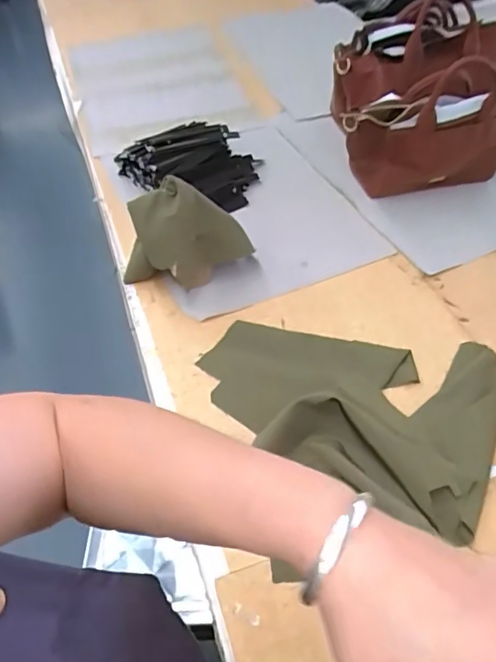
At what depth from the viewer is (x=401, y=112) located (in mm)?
806

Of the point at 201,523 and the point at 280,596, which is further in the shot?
the point at 280,596

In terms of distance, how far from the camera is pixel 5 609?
0.203 m

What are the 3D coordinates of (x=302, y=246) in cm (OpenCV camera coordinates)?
(10.8, -16.5, 102.9)

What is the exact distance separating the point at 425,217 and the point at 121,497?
0.900 m

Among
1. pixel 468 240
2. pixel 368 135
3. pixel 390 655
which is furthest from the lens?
pixel 468 240

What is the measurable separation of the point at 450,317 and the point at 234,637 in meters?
0.512

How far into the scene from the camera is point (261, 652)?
505 millimetres

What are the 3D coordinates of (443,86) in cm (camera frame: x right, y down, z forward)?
(28.7, -35.9, 76.7)

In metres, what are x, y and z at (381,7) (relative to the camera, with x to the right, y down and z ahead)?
(0.342, -0.826, 1.343)

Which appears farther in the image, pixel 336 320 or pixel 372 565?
pixel 336 320

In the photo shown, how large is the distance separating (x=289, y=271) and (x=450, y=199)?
13.64 inches

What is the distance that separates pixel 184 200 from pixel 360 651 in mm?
591

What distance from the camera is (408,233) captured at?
3.396 ft

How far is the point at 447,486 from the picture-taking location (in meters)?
0.576

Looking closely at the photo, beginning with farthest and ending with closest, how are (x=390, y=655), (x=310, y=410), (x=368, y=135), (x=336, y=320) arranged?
1. (x=368, y=135)
2. (x=336, y=320)
3. (x=310, y=410)
4. (x=390, y=655)

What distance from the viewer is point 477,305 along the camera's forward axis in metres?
0.764

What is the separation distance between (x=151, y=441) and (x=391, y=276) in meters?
0.614

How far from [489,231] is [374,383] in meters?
0.533

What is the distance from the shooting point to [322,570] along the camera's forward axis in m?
0.232

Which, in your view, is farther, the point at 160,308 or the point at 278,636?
the point at 160,308

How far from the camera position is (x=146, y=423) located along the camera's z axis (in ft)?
0.991

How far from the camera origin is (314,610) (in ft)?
1.706
